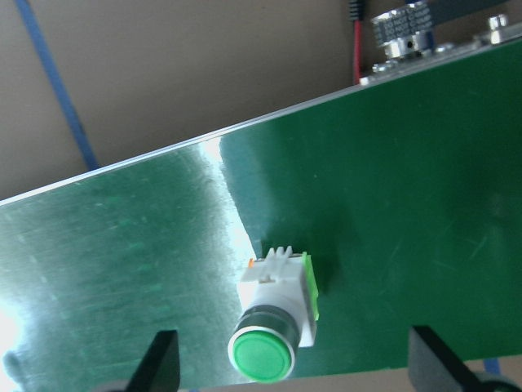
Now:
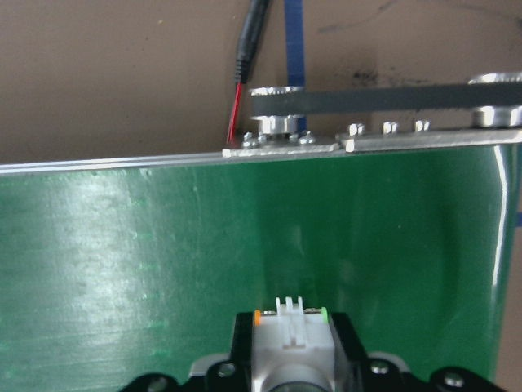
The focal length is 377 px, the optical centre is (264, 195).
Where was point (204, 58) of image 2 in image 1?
[318, 7]
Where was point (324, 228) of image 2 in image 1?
[480, 130]
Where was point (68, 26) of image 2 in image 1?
[197, 17]
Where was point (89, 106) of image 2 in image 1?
[227, 83]
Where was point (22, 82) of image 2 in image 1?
[171, 77]
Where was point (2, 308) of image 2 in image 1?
[203, 257]
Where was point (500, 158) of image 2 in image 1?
out of view
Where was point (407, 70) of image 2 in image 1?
out of view
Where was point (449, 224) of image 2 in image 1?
out of view
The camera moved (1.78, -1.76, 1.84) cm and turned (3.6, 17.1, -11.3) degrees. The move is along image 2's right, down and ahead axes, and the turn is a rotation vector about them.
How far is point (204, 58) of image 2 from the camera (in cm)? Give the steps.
Same point in image 1: (318, 7)
Lens distortion: small
Without the rotation = (318, 7) rotated by (-3.6, -17.1, 11.3) degrees = (238, 40)
Parallax in x = 238 − 204 = 34 px
Pixels from centre = 238 − 264 = -26 px
Depth = (focal length × move right − pixels from centre × move ahead) ÷ parallax = (377 × 1.78 − (-26) × 1.84) ÷ 34 = (671.06 − (-47.84)) ÷ 34 = 718.9 ÷ 34 = 21.1 cm
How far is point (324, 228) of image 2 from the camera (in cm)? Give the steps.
Same point in image 1: (480, 130)
Lens distortion: small
Without the rotation = (480, 130) rotated by (-3.6, -17.1, 11.3) degrees = (354, 188)
Parallax in y = 188 − 228 = -40 px
Pixels from centre = 188 − 195 = -7 px
Depth = (focal length × move down − pixels from centre × move ahead) ÷ parallax = (377 × (-1.76) − (-7) × 1.84) ÷ (-40) = (-663.52 − (-12.88)) ÷ (-40) = -650.64 ÷ (-40) = 16.3 cm
